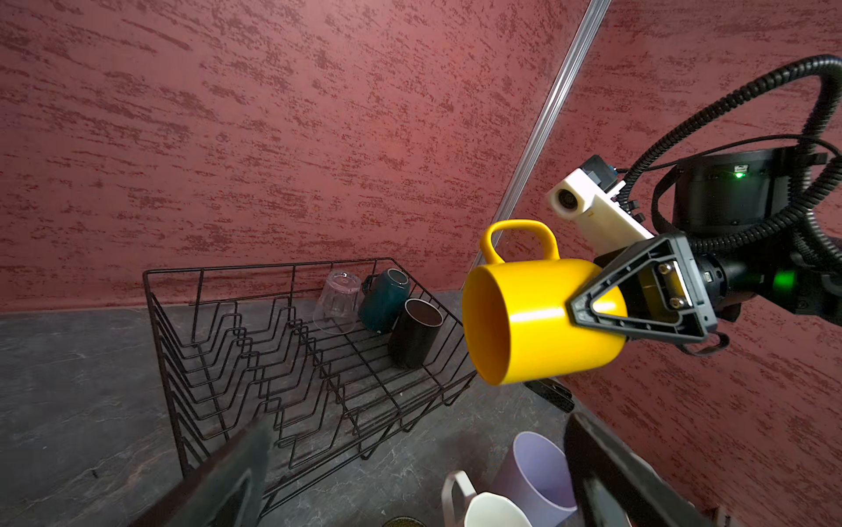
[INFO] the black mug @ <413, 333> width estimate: 7.8 cm
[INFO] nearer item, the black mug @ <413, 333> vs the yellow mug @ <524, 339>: The yellow mug
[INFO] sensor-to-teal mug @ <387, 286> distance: 58.2 cm
